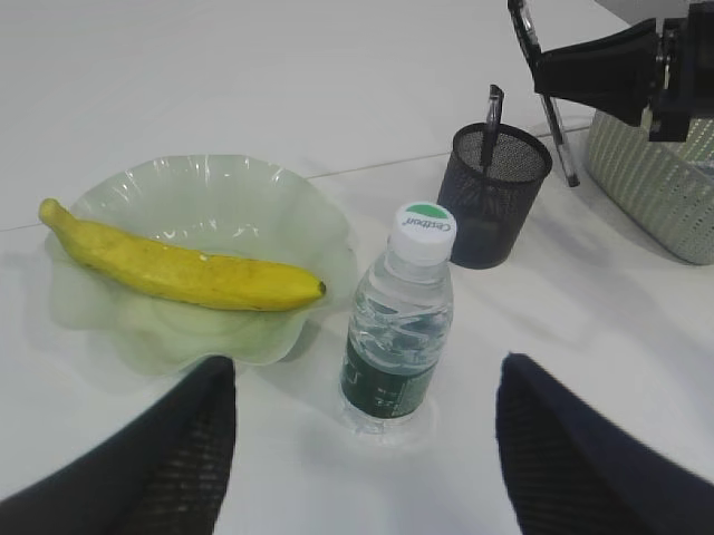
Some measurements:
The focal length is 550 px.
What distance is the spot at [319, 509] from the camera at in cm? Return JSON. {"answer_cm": 34.2}
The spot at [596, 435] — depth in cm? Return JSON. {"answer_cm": 8.5}
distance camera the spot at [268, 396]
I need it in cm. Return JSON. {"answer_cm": 39.1}
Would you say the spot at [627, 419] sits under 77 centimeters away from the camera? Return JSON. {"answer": true}
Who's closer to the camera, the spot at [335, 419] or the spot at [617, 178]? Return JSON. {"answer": "spot at [335, 419]"}
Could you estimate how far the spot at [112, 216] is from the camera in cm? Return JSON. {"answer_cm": 44.0}
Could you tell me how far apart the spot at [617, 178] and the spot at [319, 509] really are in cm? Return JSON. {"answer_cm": 44.8}
